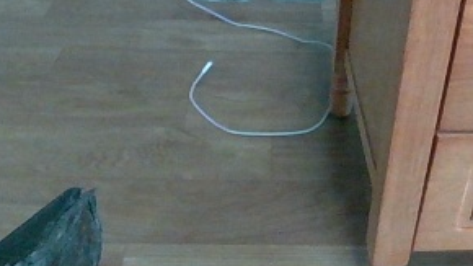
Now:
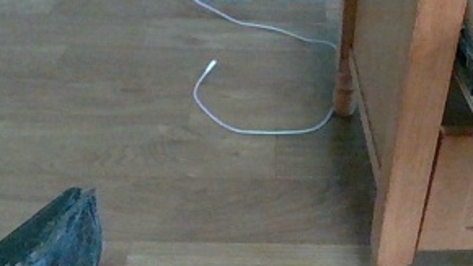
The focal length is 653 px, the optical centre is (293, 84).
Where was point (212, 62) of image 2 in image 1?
[208, 64]
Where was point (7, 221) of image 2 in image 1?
[2, 223]
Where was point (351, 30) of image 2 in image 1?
[347, 31]
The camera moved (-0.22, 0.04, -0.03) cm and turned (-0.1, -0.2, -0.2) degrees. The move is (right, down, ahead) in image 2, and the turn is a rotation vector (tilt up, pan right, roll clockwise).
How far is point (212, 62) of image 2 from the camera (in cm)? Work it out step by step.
In image 1: (208, 64)
Lens distortion: small
Corrected for the turn = (208, 64) rotated by (0.1, 0.2, 0.2) degrees = (210, 63)
Disparity in x = 210 - 212 = -2 px, too small to triangulate
Depth by eye: about 112.0 cm
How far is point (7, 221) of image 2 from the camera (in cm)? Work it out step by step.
In image 1: (2, 223)
Lens distortion: small
Corrected for the turn = (2, 223) rotated by (0.1, 0.2, 0.2) degrees = (4, 221)
Disparity in x = 4 - 7 = -3 px, too small to triangulate
Depth by eye: about 81.1 cm
